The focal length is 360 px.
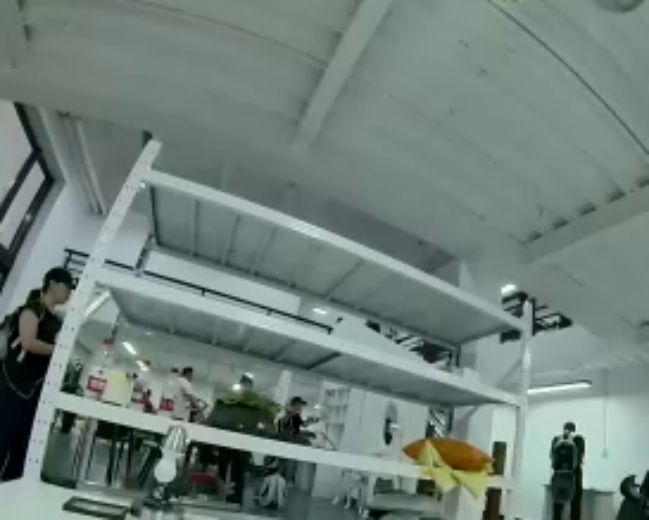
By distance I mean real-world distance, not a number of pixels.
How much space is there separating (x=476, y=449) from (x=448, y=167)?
5.673 feet

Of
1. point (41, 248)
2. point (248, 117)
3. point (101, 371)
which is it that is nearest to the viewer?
point (101, 371)

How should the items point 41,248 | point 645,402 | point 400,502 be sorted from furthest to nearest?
point 41,248 > point 645,402 > point 400,502

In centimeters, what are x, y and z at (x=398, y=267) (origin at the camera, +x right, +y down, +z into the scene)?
(30.2, 2.2, 149.2)

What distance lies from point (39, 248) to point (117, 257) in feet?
5.089

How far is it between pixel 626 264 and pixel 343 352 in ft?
8.997

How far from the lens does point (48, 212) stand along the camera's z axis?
5.769 m

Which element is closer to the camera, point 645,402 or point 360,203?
point 360,203

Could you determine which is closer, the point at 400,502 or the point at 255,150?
the point at 400,502

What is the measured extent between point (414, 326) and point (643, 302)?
2667 mm

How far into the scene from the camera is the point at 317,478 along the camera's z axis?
14.677 ft

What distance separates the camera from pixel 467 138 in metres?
2.090

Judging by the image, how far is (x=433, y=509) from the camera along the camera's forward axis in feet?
4.255

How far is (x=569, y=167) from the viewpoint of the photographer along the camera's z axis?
6.580 ft

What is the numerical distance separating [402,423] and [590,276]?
2766 mm

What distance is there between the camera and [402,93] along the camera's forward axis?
1.967 metres

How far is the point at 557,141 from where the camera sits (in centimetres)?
189.6

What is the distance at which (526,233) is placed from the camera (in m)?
2.587

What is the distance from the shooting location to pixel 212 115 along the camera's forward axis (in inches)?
84.79

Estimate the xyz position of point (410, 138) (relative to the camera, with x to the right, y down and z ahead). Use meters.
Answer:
(0.492, -0.741, 2.193)

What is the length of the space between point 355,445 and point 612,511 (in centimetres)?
356.1

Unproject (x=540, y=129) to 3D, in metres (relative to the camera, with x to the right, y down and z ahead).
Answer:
(1.164, -0.804, 1.882)
